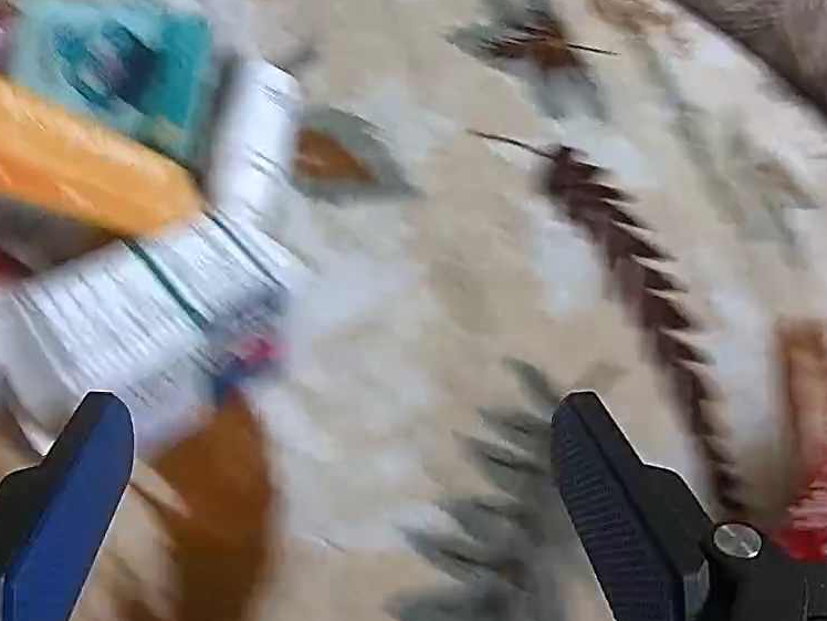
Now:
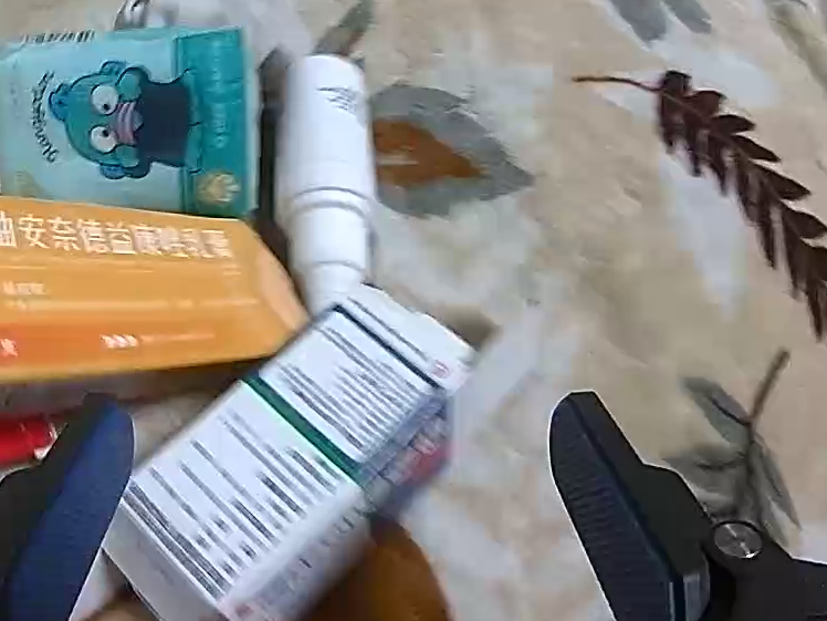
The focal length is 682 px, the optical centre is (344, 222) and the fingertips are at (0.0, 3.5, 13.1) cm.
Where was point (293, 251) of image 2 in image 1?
[210, 189]
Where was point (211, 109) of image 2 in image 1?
[176, 73]
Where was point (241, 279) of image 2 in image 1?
[164, 189]
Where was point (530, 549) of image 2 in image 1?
[350, 449]
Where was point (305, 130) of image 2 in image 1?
[241, 108]
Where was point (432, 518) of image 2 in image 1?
[272, 402]
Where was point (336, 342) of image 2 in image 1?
[207, 240]
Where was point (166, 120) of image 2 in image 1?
[141, 74]
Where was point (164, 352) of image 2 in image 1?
[98, 213]
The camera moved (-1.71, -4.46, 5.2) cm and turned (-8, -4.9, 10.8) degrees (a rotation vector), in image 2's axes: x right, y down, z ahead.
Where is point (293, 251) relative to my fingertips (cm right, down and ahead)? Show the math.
Match in image 1: (210, 189)
Lens distortion: small
With the camera's turn undone = (210, 189) rotated by (8, 4.9, -10.8) degrees = (255, 114)
Parallax in y = 114 - 251 = -137 px
Pixels from centre = 114 - 222 = -108 px
Depth = (focal length * move down - pixels from centre * move ahead) / parallax = (682 * (-4.46) - (-108) * 5.2) / (-137) = (-3041.72 - (-561.6)) / (-137) = -2480.12 / (-137) = 18.1 cm
Right of the camera = (x - centre x) * depth / focal length = (293 - 344) * 18.1 / 682 = -1.4 cm
Down from the camera = (y - centre y) * depth / focal length = (251 - 222) * 18.1 / 682 = 0.8 cm
Offset = (right, down, depth) - fingertips = (-1.4, 0.8, 18.1) - (0.0, 3.5, 13.1) = (-1.4, -2.7, 5.0) cm
Between the fingers? no
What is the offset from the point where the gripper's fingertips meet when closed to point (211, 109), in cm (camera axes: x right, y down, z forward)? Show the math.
Match in image 1: (176, 73)
Lens distortion: small
With the camera's turn undone = (176, 73) rotated by (8, 4.9, -10.8) degrees = (197, 4)
Parallax in y = 4 - 109 = -105 px
Pixels from centre = 4 - 222 = -218 px
Depth = (focal length * move down - pixels from centre * move ahead) / parallax = (682 * (-4.46) - (-218) * 5.2) / (-105) = (-3041.72 - (-1133.6)) / (-105) = -1908.12 / (-105) = 18.2 cm
Right of the camera = (x - centre x) * depth / focal length = (211 - 344) * 18.2 / 682 = -3.5 cm
Down from the camera = (y - centre y) * depth / focal length = (109 - 222) * 18.2 / 682 = -3.0 cm
Offset = (right, down, depth) - fingertips = (-3.5, -3.0, 18.2) - (0.0, 3.5, 13.1) = (-3.5, -6.5, 5.1) cm
Between the fingers? no
